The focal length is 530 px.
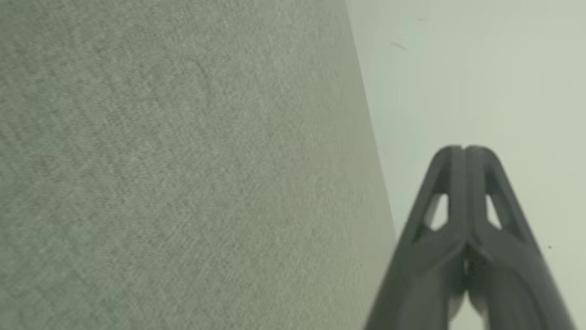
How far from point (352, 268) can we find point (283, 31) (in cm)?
19.5

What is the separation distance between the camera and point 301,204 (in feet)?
1.020

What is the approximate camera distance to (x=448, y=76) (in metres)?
0.635

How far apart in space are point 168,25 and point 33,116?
0.060 metres

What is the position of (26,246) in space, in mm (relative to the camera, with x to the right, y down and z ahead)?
(-68, 21, 162)

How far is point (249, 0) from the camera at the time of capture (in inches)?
9.78

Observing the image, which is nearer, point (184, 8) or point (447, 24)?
point (184, 8)

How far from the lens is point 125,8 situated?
182mm

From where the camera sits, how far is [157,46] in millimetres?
196

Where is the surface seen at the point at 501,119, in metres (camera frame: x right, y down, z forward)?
(0.273, -0.059, 0.654)

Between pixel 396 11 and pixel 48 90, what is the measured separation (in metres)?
0.499

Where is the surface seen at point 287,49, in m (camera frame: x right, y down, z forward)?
(-0.002, -0.063, 0.289)

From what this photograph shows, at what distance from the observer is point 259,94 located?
0.854 ft

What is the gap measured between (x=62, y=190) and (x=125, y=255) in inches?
1.32

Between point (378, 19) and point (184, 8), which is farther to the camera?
point (378, 19)

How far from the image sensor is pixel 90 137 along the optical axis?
176mm

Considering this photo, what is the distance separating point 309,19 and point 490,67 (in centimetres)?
37.4

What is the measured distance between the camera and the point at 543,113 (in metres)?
0.630

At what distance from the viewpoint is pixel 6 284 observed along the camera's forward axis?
15.9 cm

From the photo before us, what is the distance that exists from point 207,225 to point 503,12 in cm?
46.9
